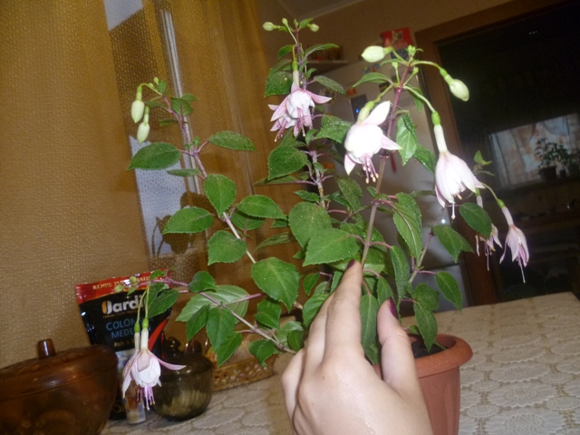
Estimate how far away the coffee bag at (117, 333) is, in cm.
72.0
